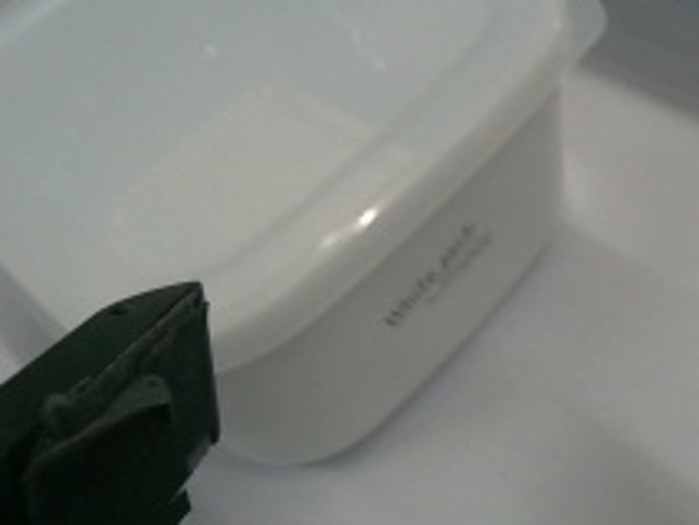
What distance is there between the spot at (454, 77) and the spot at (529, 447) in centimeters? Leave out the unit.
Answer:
8.0
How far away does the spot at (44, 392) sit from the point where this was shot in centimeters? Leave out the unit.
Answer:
6.9
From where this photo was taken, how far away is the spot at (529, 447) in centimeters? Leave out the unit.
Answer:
15.1
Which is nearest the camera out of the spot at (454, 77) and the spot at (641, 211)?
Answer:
spot at (454, 77)
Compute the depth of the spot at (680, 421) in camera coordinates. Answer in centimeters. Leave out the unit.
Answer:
14.3
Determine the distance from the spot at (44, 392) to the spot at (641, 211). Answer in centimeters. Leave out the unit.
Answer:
14.9
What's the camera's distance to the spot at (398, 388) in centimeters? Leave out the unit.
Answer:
16.0
